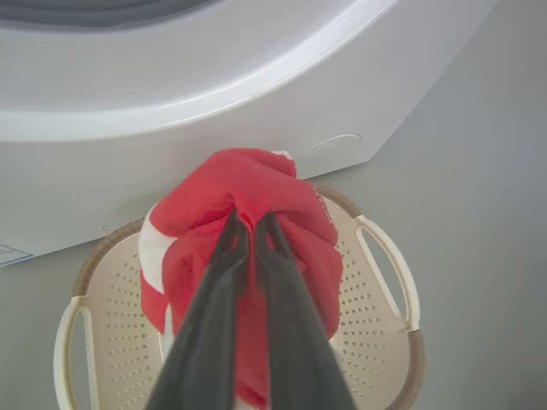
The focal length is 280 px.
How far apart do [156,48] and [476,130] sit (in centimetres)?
64.9

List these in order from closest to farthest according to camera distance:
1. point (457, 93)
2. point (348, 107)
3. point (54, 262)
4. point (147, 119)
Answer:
point (147, 119), point (348, 107), point (54, 262), point (457, 93)

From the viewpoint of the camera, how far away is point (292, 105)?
275mm

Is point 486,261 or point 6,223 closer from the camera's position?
point 6,223

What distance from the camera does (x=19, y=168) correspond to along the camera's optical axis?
223 mm

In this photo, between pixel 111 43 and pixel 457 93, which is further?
pixel 457 93

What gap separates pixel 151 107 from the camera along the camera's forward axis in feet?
0.783

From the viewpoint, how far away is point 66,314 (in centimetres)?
24.3

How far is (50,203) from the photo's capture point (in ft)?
0.927

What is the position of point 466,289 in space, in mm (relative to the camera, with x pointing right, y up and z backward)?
(305, -134, -458)

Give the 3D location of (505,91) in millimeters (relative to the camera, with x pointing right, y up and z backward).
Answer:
(538, 265, -656)

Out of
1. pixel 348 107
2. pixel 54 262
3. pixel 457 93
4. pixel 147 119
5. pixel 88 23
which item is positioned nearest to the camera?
pixel 88 23

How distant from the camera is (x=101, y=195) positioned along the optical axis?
0.995ft

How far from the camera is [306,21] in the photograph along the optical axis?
0.721ft

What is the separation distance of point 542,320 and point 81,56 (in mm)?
677

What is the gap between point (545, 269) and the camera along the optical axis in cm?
48.3

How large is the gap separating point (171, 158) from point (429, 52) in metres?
0.277

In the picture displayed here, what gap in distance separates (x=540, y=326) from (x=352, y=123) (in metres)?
0.438

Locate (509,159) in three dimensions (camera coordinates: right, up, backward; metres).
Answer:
(0.473, 0.092, -0.573)

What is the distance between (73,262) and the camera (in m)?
0.410

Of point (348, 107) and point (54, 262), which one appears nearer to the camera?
point (348, 107)

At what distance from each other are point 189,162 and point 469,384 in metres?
0.484

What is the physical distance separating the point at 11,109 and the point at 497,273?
65.6cm
